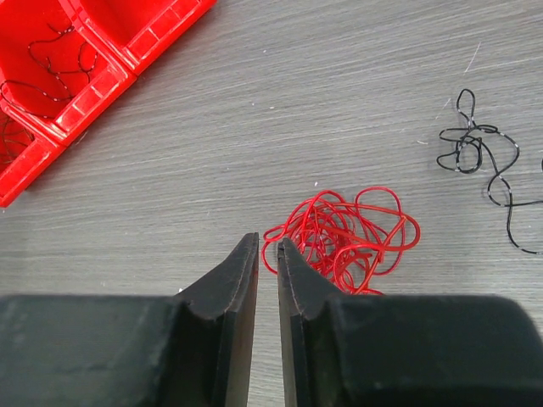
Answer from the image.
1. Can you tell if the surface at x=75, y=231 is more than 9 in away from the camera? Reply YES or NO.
YES.
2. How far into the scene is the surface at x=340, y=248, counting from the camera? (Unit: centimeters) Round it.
26
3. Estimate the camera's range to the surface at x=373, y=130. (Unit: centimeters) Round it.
29
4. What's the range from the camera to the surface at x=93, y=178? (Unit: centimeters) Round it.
40
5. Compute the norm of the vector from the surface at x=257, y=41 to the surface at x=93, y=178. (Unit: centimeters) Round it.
25
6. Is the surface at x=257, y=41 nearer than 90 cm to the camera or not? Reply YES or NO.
YES.
